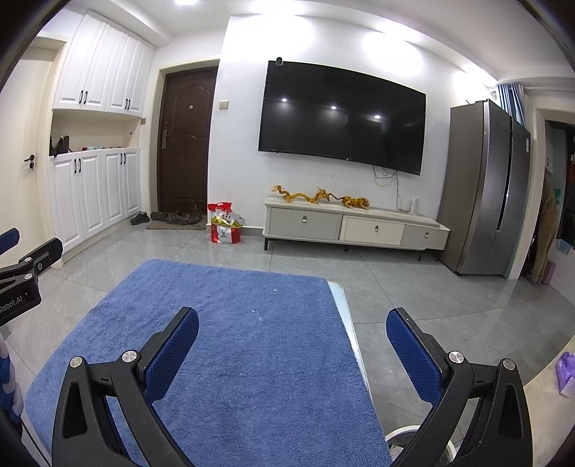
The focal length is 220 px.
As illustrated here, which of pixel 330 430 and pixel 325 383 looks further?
pixel 325 383

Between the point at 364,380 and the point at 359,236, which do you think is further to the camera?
the point at 359,236

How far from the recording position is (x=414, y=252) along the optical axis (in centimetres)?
208.3

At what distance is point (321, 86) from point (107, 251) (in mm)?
2412

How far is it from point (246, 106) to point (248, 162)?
0.53 m

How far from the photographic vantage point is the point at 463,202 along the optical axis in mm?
1624

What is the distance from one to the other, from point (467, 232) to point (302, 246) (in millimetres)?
1587

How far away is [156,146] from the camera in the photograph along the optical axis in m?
2.28

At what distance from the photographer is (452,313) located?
3.806ft

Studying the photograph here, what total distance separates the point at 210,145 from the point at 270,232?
3.294 ft

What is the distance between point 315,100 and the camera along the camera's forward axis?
5.244ft

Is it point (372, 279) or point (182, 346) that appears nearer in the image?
point (182, 346)

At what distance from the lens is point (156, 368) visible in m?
0.06

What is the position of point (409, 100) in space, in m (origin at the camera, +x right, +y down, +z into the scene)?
(1.109, -1.376, 1.551)

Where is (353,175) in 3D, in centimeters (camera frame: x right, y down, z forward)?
(55.4, -64.0, 190.7)

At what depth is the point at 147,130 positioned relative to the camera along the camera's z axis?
2.04 meters

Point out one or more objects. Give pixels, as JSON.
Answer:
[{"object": "grey fridge", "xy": [484, 190]}]

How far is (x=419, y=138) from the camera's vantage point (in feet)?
5.56
